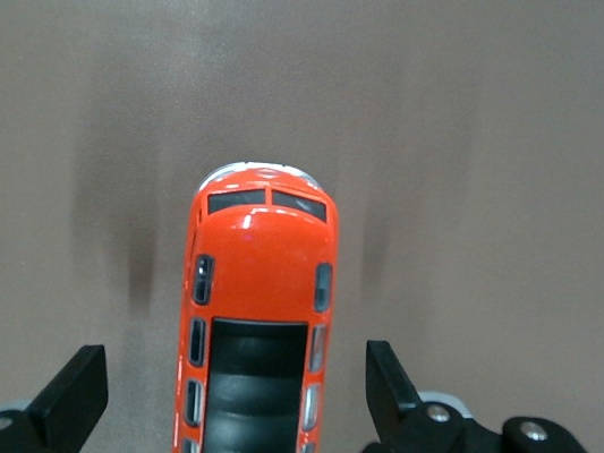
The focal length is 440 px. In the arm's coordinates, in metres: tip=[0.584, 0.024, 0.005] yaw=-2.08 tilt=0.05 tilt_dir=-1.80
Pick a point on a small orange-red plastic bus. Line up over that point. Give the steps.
Small orange-red plastic bus: at (264, 221)
Where the gripper would land: (238, 352)
Offset right in the picture ≈ 0.009 m
Offset up in the picture ≈ 0.055 m
Picture right, in the arm's axes = (cos(yaw), sin(yaw)) = (cos(-2.08), sin(-2.08)) = (-0.487, -0.873)
Picture up, in the arm's axes = (-sin(yaw), cos(yaw)) = (0.873, -0.487)
Move = offset right × picture right + offset up × picture up = 0.009 × (-0.487, -0.873) + 0.055 × (0.873, -0.487) = (0.044, -0.035) m
Target = tip + move = (0.584, 0.024) + (0.044, -0.035) = (0.628, -0.011) m
Length of the move = √(0.044² + (-0.035)²) = 0.056 m
Lined up before the move (within 0.02 m)? 0.056 ≥ 0.02, so no
